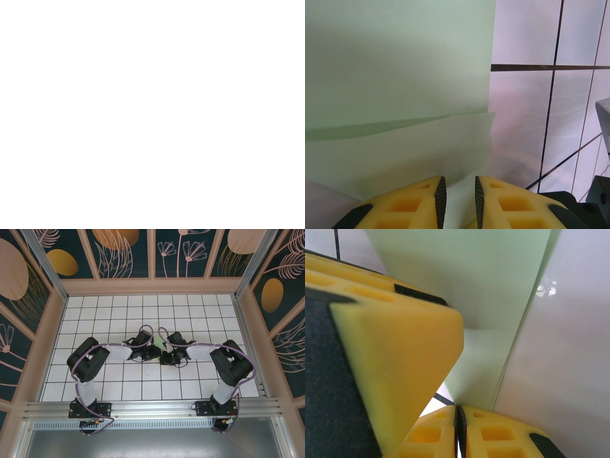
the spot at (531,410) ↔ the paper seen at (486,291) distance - 4.9 cm.
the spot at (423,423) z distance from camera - 7.1 cm.
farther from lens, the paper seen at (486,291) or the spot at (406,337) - The paper seen at (486,291).
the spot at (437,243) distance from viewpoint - 7.5 cm.
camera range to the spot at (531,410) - 7.2 cm.
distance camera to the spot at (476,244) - 6.7 cm.
